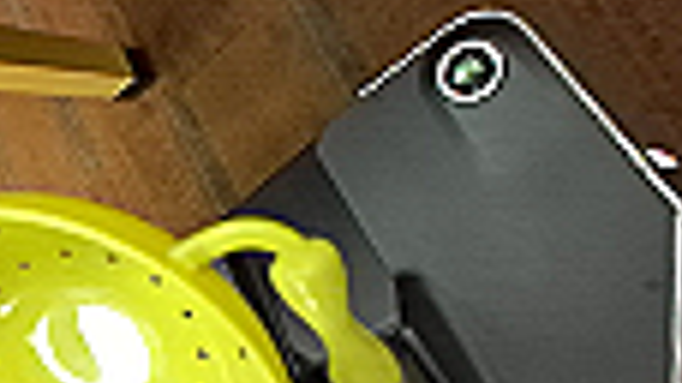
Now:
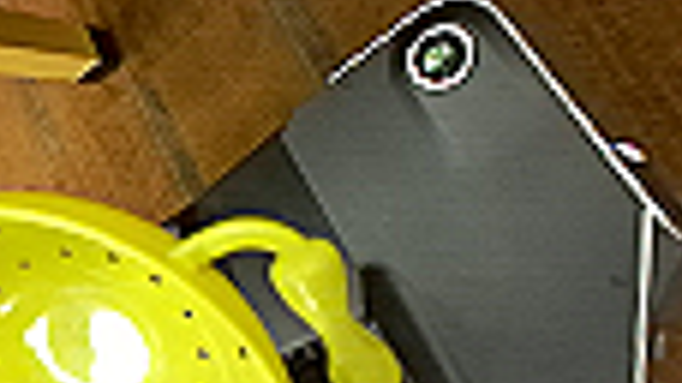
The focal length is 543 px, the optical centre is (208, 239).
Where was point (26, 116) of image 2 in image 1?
[62, 133]
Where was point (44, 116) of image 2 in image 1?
[80, 133]
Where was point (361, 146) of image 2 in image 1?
[394, 158]
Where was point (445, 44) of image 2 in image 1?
[475, 59]
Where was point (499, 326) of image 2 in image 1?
[534, 330]
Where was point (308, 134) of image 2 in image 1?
[340, 146]
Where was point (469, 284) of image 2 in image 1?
[503, 290]
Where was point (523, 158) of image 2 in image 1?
[554, 167]
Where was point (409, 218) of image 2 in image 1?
[443, 226]
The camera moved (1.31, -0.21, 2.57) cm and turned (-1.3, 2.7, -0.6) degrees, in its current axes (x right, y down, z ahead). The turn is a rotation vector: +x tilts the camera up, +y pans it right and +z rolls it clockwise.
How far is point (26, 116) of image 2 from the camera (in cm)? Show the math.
In image 1: (62, 133)
Lens distortion: small
Without the rotation = (62, 133) rotated by (1.3, -2.7, 0.6) degrees = (35, 117)
Disparity in x = 35 − 26 = 9 px, too small to triangulate
Depth by eye ≈ 123.7 cm
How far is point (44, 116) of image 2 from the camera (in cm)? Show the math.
In image 1: (80, 133)
Lens distortion: small
Without the rotation = (80, 133) rotated by (1.3, -2.7, 0.6) degrees = (53, 117)
Disparity in x = 53 − 44 = 9 px, too small to triangulate
Depth by eye ≈ 120.2 cm
